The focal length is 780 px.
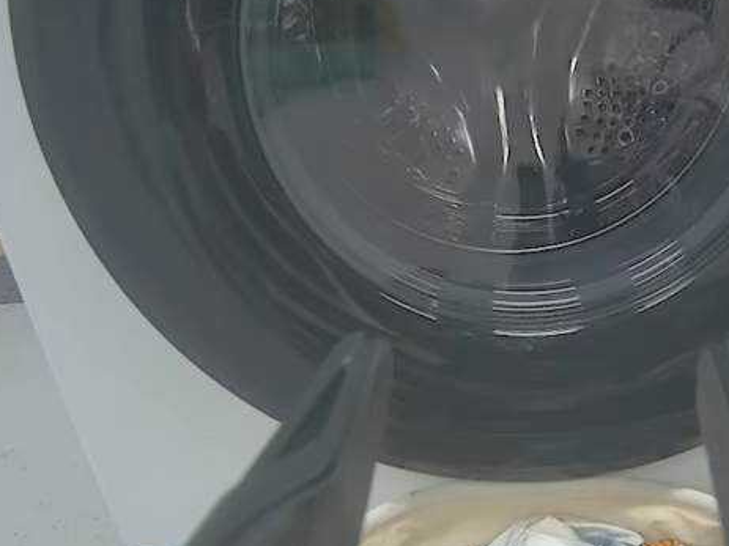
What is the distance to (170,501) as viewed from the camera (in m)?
0.58

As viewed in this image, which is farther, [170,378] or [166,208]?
[170,378]

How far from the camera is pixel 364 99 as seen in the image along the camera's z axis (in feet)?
1.45

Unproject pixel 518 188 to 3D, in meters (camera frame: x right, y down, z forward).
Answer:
(0.090, -0.051, 0.462)

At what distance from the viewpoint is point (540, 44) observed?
416mm

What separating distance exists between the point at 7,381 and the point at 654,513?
89.7cm

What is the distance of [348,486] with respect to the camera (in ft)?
0.31

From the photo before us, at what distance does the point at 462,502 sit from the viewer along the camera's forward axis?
53.6 cm

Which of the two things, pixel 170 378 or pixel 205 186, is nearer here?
pixel 205 186

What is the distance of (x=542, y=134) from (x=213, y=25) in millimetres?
181

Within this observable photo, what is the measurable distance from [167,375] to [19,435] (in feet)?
1.91

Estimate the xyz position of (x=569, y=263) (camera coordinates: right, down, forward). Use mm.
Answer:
(126, -6, 480)

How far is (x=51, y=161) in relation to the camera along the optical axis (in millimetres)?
424

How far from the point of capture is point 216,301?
454 millimetres

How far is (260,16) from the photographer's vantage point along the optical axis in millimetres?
416

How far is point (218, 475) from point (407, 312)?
18.6 centimetres

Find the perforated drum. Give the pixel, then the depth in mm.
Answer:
(630,104), 424 mm
